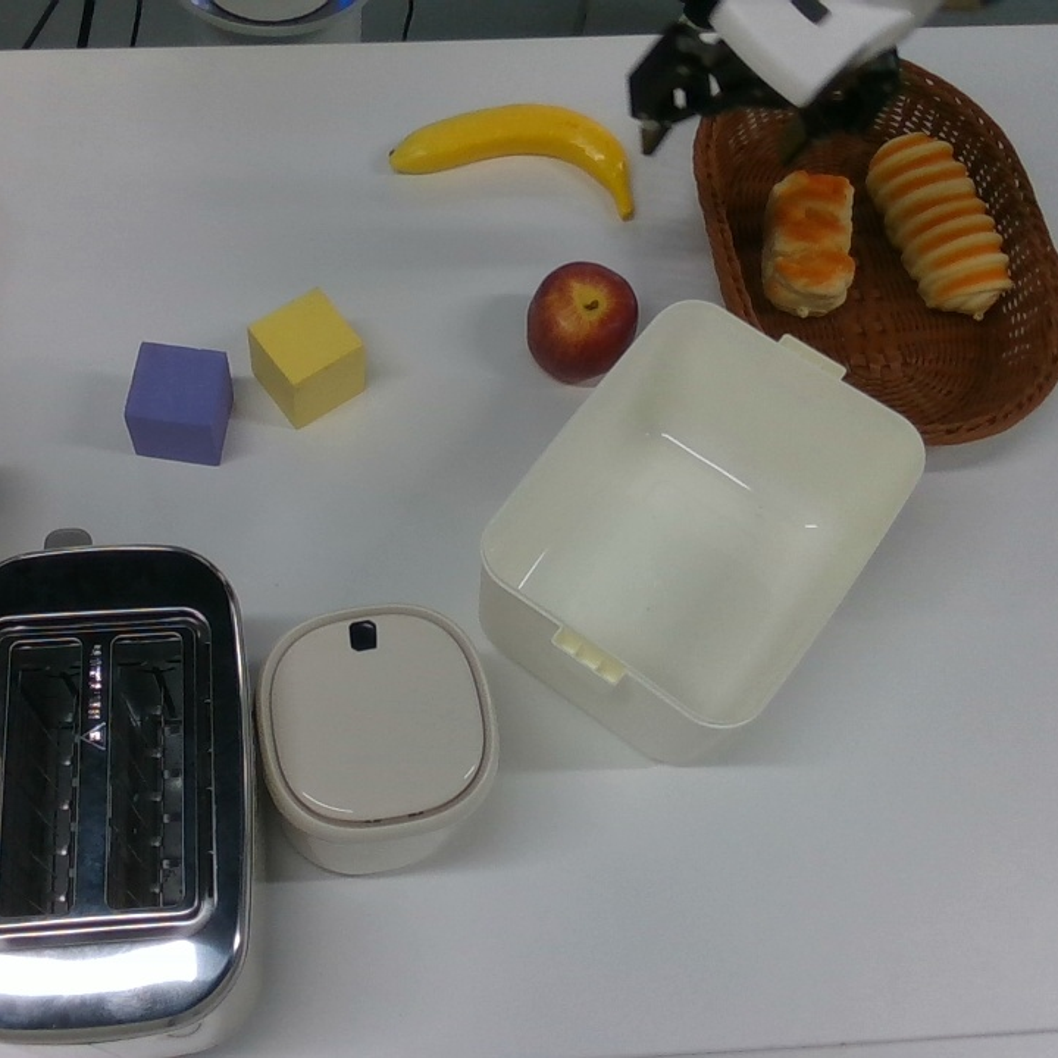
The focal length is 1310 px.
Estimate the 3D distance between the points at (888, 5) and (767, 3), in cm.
5.7
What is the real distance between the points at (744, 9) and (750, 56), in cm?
2.2
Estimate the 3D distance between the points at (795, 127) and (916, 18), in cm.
18.2
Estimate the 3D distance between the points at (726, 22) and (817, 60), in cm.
4.8
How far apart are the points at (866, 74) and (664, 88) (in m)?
0.116
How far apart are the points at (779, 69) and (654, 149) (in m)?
0.188
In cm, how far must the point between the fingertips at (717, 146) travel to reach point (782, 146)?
4.4
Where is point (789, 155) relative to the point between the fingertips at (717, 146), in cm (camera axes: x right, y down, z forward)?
4.4, 0.8, -0.7
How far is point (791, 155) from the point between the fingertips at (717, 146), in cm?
4.6
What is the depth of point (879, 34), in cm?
63.7
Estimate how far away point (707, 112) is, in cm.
77.4
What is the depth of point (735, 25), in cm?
64.0
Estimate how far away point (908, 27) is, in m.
0.656
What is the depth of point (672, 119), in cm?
78.9
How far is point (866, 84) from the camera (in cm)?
76.6
